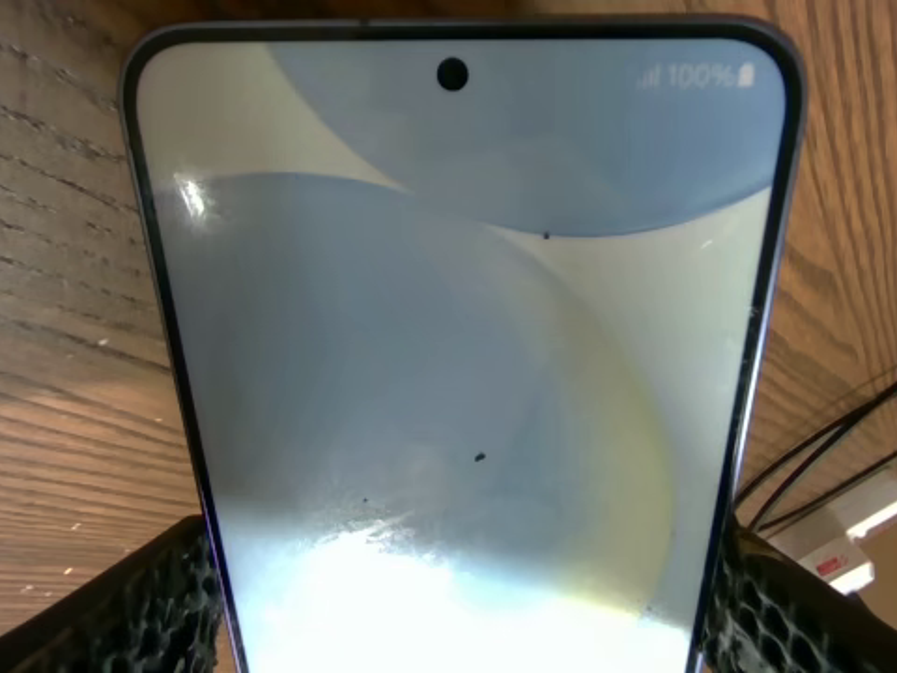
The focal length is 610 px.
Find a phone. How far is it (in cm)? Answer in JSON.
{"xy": [464, 204], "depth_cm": 7.1}
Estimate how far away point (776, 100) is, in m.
0.065
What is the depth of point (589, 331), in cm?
7.5
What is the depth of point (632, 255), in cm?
7.2
